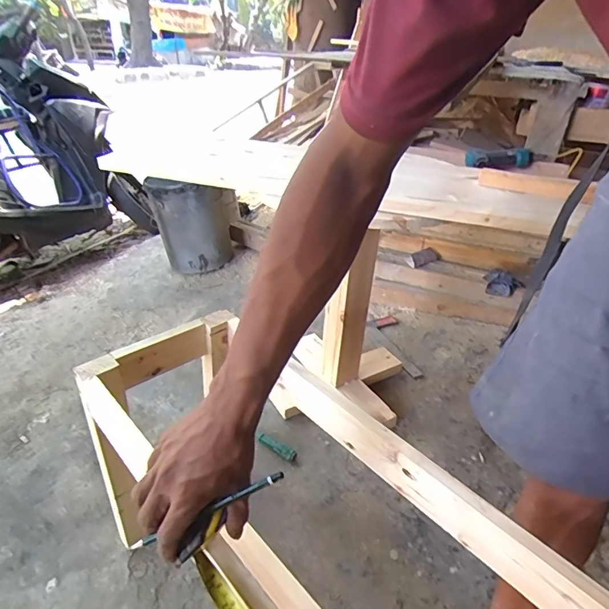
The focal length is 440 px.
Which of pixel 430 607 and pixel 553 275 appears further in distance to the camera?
pixel 430 607

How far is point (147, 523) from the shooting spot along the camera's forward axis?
39.7 cm

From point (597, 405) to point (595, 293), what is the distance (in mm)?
119

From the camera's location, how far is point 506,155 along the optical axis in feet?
5.059

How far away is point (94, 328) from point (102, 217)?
3.480 feet

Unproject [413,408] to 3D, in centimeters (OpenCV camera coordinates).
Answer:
(29.6, 28.4, 120.1)

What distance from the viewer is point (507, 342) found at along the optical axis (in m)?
0.593

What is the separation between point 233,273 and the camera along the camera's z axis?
1842mm

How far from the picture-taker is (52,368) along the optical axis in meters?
1.359

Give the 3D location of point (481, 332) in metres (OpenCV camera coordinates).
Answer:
(0.609, 0.095, 1.514)

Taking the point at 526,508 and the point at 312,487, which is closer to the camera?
the point at 526,508

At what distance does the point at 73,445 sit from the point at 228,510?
0.841m

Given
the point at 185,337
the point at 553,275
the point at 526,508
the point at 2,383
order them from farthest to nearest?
the point at 2,383, the point at 185,337, the point at 526,508, the point at 553,275

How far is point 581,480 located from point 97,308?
5.437 feet

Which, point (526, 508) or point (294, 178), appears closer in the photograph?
point (294, 178)

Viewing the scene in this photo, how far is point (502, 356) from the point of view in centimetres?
59.3

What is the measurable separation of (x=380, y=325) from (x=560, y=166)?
2.746ft

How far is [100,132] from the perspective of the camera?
240.1 centimetres

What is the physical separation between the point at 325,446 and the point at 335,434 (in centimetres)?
49.2

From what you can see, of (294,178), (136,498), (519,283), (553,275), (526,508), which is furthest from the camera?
(519,283)

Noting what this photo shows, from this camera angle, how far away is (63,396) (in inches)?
49.91

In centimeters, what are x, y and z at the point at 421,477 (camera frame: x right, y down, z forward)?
(14.1, 21.0, 53.3)

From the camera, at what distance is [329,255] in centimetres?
36.9
